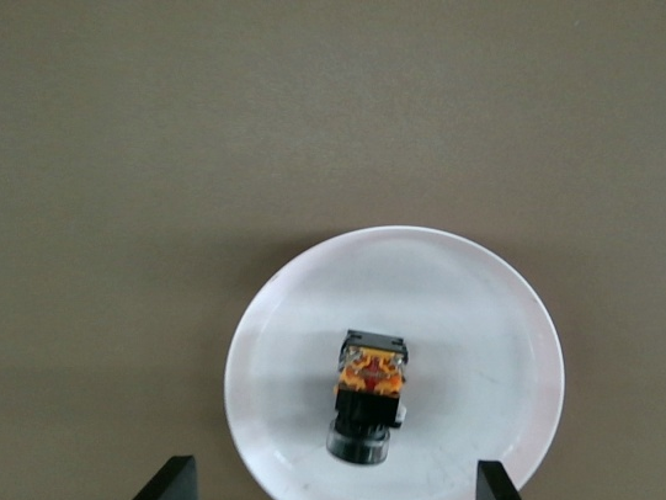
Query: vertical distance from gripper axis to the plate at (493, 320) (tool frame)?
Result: up 3.5 cm
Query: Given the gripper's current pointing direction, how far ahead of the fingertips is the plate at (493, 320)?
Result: about 10.6 cm
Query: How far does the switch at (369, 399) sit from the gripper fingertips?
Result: about 8.4 cm
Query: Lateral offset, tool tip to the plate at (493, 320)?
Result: right 7.9 cm
